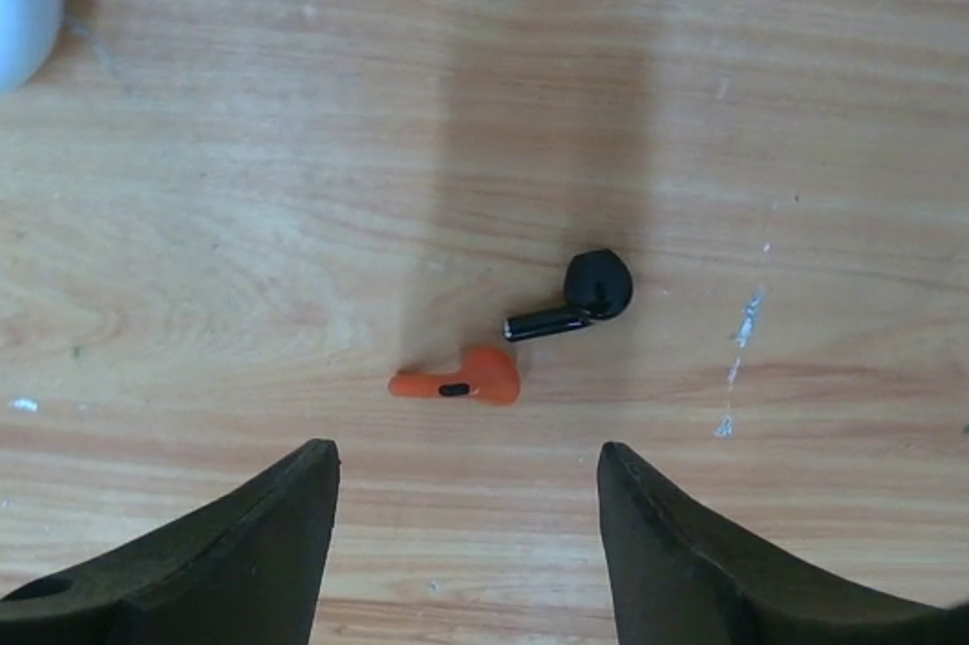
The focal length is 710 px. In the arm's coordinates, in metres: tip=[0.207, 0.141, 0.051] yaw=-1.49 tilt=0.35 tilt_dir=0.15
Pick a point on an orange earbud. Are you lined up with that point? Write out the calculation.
Orange earbud: at (489, 375)
Spot straight below the gripper: (474, 388)
Offset right in the picture ≈ 0.004 m
Offset up in the picture ≈ 0.003 m
Picture right, in the arm's axes = (cos(yaw), sin(yaw)) = (cos(-1.49), sin(-1.49)) = (0.081, -0.997)
Picture up, in the arm's axes = (-sin(yaw), cos(yaw)) = (0.997, 0.081)
Move = offset right · picture right + offset up · picture up = 0.004 · (0.081, -0.997) + 0.003 · (0.997, 0.081) = (0.003, -0.004) m
Target = tip + move = (0.207, 0.141) + (0.003, -0.004) = (0.210, 0.137) m
Length of the move = √(0.003² + (-0.004)²) = 0.005 m
Lined up (within 0.02 m)? 0.005 < 0.02, so yes
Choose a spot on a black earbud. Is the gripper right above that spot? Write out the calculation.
Black earbud: at (598, 282)
Spot straight below the gripper: (474, 388)
Offset right in the picture ≈ 0.029 m
Offset up in the picture ≈ 0.029 m
Picture right, in the arm's axes = (cos(yaw), sin(yaw)) = (cos(-1.49), sin(-1.49)) = (0.081, -0.997)
Picture up, in the arm's axes = (-sin(yaw), cos(yaw)) = (0.997, 0.081)
Move = offset right · picture right + offset up · picture up = 0.029 · (0.081, -0.997) + 0.029 · (0.997, 0.081) = (0.031, -0.027) m
Target = tip + move = (0.207, 0.141) + (0.031, -0.027) = (0.238, 0.114) m
Length of the move = √(0.031² + (-0.027)²) = 0.041 m
Lined up (within 0.02 m)? 0.041 ≥ 0.02, so no
